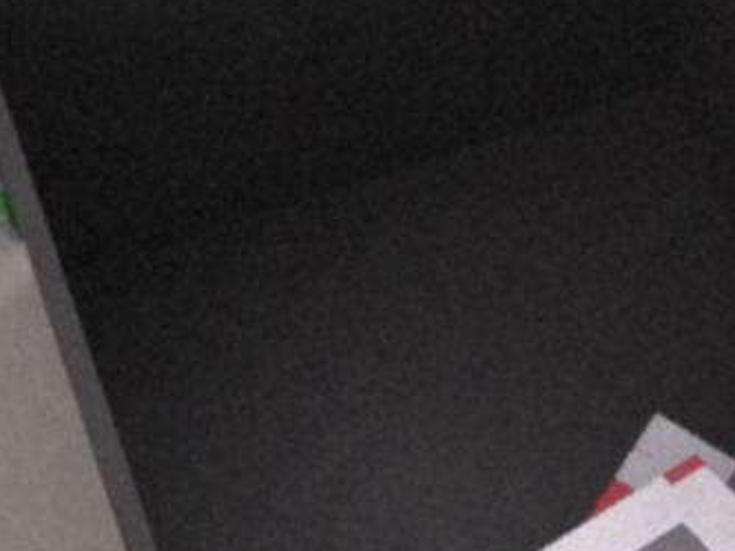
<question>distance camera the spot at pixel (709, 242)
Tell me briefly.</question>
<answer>The depth is 85.6 cm.</answer>
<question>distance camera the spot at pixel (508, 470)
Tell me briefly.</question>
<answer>The depth is 81.8 cm.</answer>
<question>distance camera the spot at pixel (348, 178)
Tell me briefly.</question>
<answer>The depth is 85.8 cm.</answer>
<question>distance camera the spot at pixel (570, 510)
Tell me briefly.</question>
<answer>The depth is 81.2 cm.</answer>
